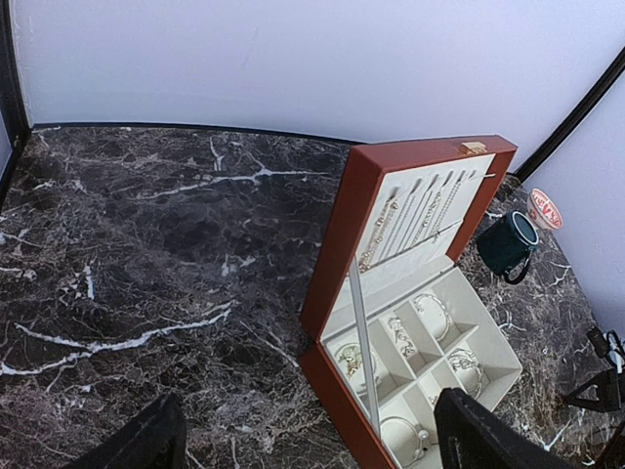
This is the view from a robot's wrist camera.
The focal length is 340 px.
the box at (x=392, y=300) side-to-side offset from the jaws = Right 87mm
forward gripper travel left to the box = 217mm
